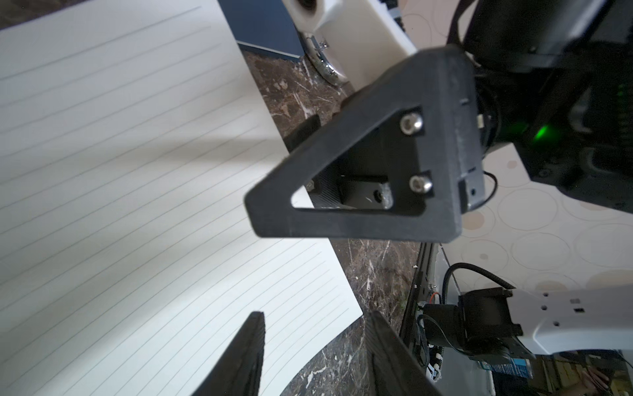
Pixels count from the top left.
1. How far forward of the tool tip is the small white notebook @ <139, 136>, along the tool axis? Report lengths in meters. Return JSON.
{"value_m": 0.089}
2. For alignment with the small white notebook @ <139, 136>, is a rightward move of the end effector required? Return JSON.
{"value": false}
